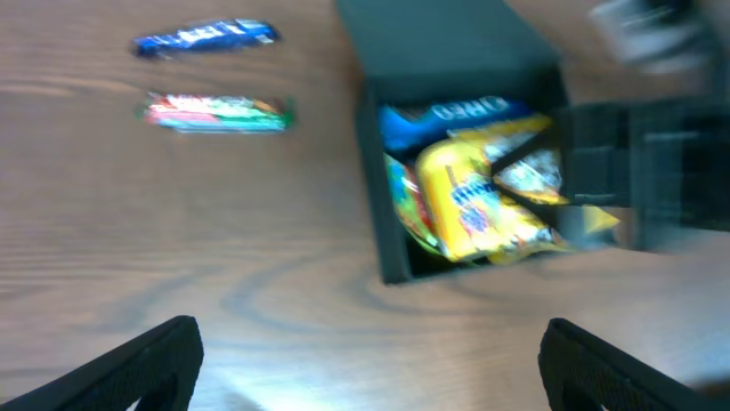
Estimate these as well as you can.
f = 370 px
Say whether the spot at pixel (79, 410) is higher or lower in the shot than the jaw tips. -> The spot at pixel (79, 410) is lower in the shot.
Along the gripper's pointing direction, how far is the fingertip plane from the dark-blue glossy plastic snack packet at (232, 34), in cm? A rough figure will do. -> 33 centimeters in the pointing direction.
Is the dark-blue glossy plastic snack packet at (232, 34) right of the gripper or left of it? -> Left, no doubt.
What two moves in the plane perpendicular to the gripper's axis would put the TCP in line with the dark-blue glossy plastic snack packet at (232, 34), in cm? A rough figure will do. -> Move the gripper 14 centimeters to the left and 6 centimeters up.
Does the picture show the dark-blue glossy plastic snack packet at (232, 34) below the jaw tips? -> No.
